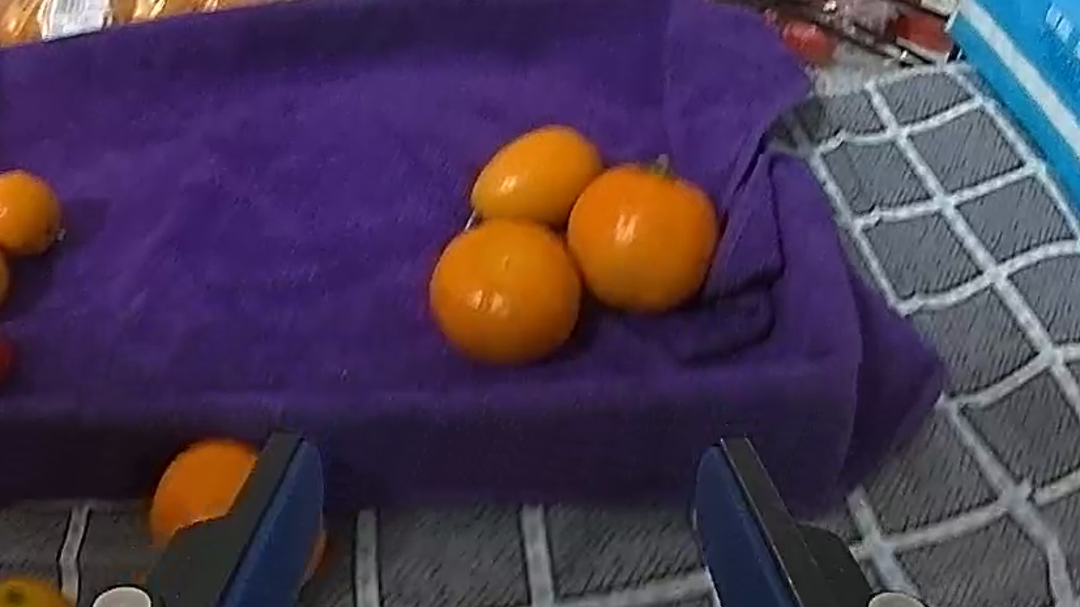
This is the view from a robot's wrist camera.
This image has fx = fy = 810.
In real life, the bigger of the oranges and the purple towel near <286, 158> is the purple towel.
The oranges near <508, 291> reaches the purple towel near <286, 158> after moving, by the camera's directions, 85 mm left, 46 mm up and 88 mm forward.
